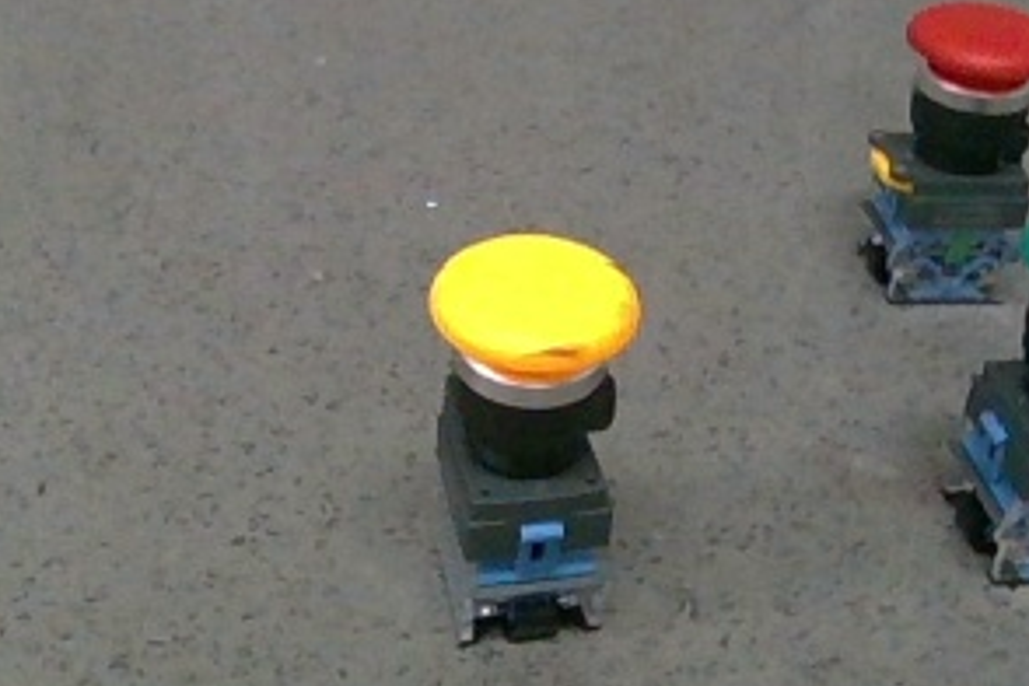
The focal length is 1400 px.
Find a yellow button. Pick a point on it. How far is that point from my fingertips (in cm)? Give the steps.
Where the fingertips would meet: pixel (502, 451), depth ≈ 10.2 cm
Yellow button: pixel (540, 309), depth ≈ 25.2 cm
Ahead = object depth − fingertip depth = 25.2 − 10.2 = 15.0 cm
Right of the fingertips ≈ 2.0 cm
Down from the fingertips ≈ 0.6 cm
Total distance = √(ahead² + right² + down²) = √(15.0² + 2.0² + 0.6²) = 15.1 cm
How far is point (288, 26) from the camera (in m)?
0.54
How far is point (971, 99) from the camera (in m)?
0.35
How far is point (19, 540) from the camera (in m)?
0.30
